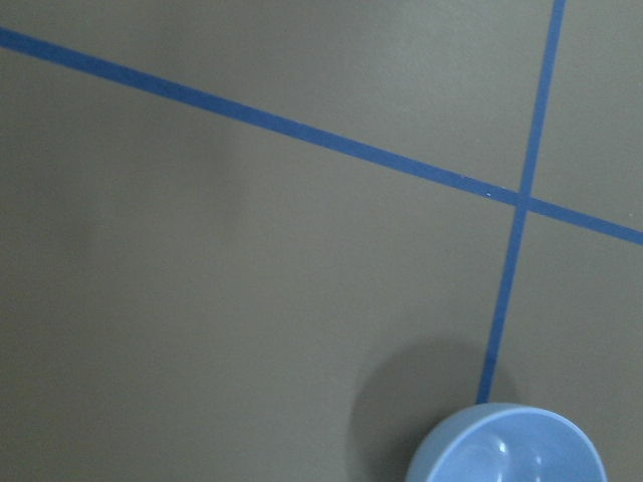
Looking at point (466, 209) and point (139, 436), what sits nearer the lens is point (139, 436).
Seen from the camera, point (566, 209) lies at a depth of 34.6 cm.
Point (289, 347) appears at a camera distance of 30.0 cm.
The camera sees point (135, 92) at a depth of 27.5 cm.
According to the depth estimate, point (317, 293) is 30.4 cm from the camera.
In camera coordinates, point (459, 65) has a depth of 32.4 cm.
